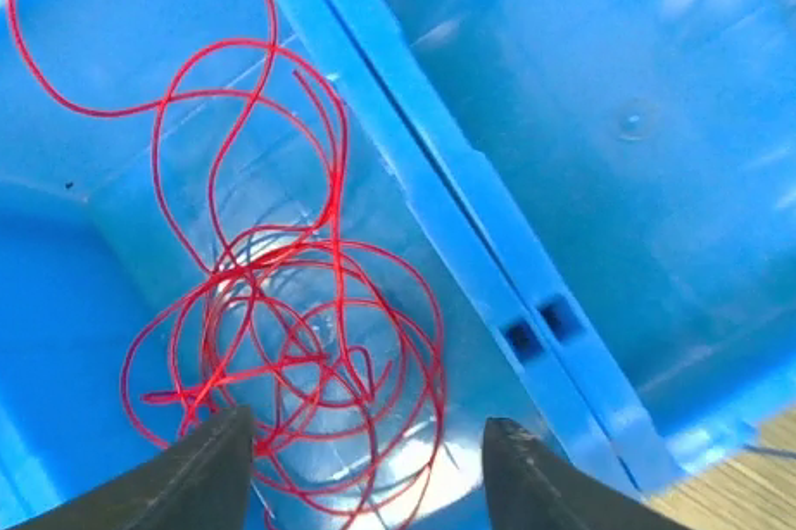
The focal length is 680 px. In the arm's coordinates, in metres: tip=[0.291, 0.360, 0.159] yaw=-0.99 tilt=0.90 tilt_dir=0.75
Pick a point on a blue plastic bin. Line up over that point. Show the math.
Blue plastic bin: pixel (675, 126)
Spot straight below the gripper: (437, 397)
Error right in the picture ≈ 0.091 m
Error up in the picture ≈ 0.106 m
Picture right, in the arm's axes = (cos(yaw), sin(yaw)) = (cos(-0.99), sin(-0.99)) = (0.549, -0.836)
Picture up, in the arm's axes = (-sin(yaw), cos(yaw)) = (0.836, 0.549)
Move = error right × picture right + error up × picture up = 0.091 × (0.549, -0.836) + 0.106 × (0.836, 0.549) = (0.139, -0.018) m
New position = tip + move = (0.291, 0.360) + (0.139, -0.018) = (0.430, 0.342) m
Distance to move = √(0.139² + (-0.018)²) = 0.140 m
Lined up already (within 0.02 m)? 0.140 ≥ 0.02, so no
